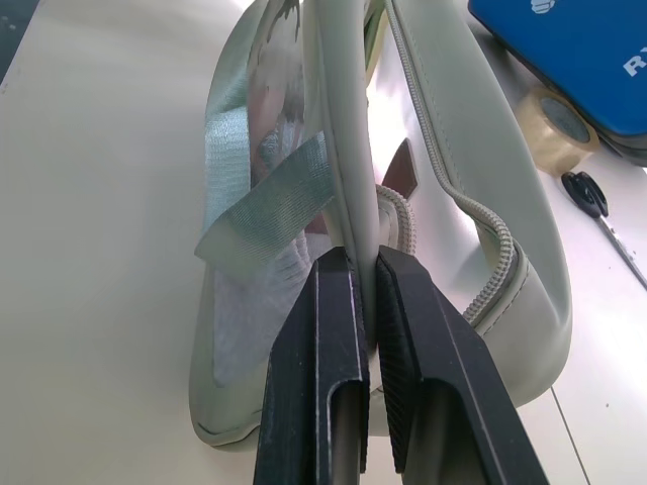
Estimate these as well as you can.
Input: Find the depth of pixel <417, 344>. Reply in plain English.
Output: Depth: 6 centimetres.
Input: Work out which of pixel <151, 29> and pixel <422, 30> is closer to the camera. Reply in plain English.
Output: Pixel <422, 30> is closest.
Input: Tell me which of pixel <403, 24> and pixel <599, 248> sits nearer to the lens. Reply in plain English.
Output: Pixel <403, 24> is closer to the camera.
Input: Looking at this photo, is pixel <405, 263> or pixel <232, 226> farther from where the picture was taken? Reply in plain English.
Output: Pixel <232, 226> lies farther out.
